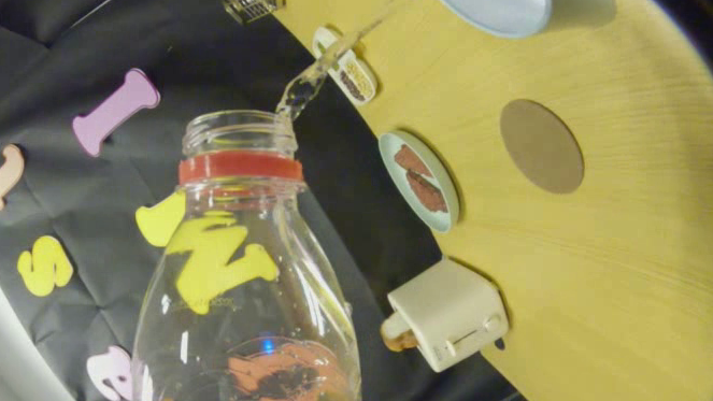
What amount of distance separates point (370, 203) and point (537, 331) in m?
0.47

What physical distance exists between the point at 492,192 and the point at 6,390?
193.4 centimetres

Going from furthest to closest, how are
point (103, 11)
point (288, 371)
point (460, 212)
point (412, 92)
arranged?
point (103, 11) → point (460, 212) → point (412, 92) → point (288, 371)

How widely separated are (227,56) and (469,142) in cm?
67.7

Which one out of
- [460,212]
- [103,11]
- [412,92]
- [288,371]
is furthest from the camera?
[103,11]

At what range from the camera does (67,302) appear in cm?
80.9

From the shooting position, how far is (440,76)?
0.36 meters

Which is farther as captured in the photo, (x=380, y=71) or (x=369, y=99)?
(x=369, y=99)

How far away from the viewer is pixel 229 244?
0.238 feet

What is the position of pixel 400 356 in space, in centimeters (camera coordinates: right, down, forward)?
(13.4, 43.3, 80.7)

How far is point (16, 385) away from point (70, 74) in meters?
1.60

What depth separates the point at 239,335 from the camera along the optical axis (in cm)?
6.2

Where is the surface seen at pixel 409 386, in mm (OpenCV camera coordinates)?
(177, 542, 814)

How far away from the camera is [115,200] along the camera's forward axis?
798 millimetres

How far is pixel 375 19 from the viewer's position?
0.38 meters

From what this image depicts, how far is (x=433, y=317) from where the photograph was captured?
508 mm

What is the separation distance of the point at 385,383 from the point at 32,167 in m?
1.32

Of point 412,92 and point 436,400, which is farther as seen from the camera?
point 436,400

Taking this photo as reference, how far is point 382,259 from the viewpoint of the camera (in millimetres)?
792

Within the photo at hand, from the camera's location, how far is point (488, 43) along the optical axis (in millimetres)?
245

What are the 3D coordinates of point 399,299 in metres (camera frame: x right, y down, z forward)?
(0.082, 0.192, 0.599)

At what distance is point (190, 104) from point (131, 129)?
187 millimetres
